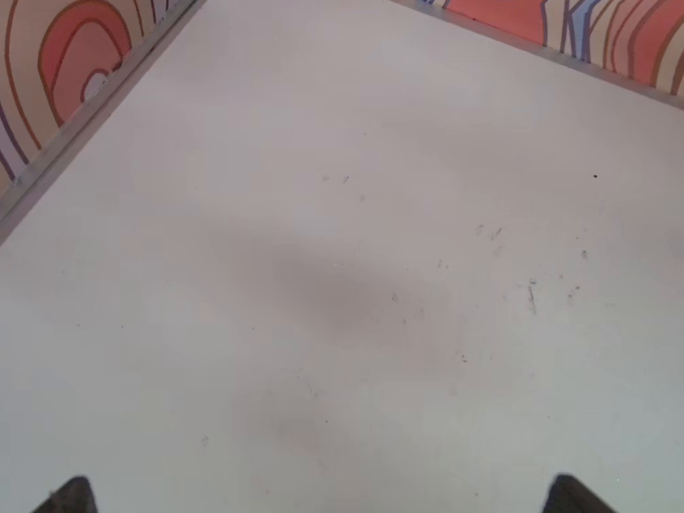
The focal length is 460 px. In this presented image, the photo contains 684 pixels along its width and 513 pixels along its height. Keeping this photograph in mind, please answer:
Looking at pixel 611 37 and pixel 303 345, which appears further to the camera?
pixel 611 37

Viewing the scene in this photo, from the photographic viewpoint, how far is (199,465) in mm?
227

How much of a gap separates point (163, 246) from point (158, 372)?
7.2 cm

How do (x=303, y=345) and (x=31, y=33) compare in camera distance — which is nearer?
(x=303, y=345)

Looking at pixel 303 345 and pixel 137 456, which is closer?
pixel 137 456

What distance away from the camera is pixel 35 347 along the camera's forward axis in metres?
0.240

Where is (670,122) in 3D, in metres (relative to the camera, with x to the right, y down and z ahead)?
(0.256, -0.099, 0.372)

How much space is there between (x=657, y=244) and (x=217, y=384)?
11.71 inches

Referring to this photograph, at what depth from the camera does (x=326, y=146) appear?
0.322 m

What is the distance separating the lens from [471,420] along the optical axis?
0.836ft

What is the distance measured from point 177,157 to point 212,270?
0.084 m

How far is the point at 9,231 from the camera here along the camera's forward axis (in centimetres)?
27.0

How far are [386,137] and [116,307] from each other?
208mm

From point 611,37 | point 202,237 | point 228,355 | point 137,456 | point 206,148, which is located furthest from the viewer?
point 611,37

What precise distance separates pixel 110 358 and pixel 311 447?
0.117m

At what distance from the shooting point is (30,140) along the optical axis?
323mm

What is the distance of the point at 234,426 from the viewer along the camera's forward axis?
23.7 cm

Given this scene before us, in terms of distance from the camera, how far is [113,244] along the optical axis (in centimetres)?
27.0

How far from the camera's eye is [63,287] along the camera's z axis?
25.5 centimetres

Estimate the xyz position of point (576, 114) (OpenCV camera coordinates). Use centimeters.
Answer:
(18.0, -10.4, 36.4)

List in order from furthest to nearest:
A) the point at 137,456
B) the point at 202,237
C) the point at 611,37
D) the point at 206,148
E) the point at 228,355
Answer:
the point at 611,37, the point at 206,148, the point at 202,237, the point at 228,355, the point at 137,456

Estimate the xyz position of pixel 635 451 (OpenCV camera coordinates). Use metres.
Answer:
(0.158, 0.099, 0.260)

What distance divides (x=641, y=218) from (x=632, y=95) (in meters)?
0.114
